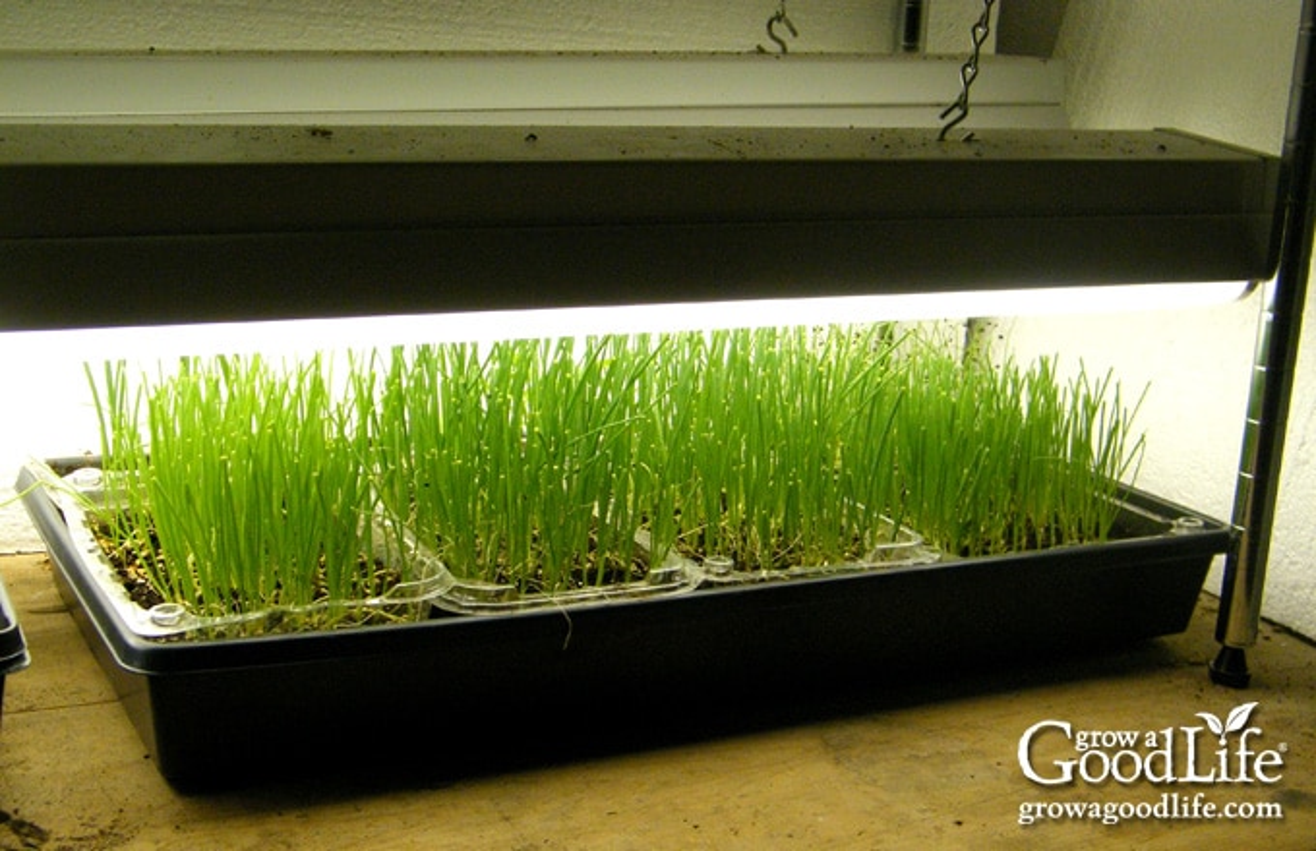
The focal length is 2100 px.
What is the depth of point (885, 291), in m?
0.87
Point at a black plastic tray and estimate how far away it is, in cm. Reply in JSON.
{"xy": [620, 654], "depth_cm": 94.2}
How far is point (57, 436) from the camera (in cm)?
121.2
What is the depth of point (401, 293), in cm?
79.4
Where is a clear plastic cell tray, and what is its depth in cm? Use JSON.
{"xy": [260, 619], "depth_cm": 90.6}
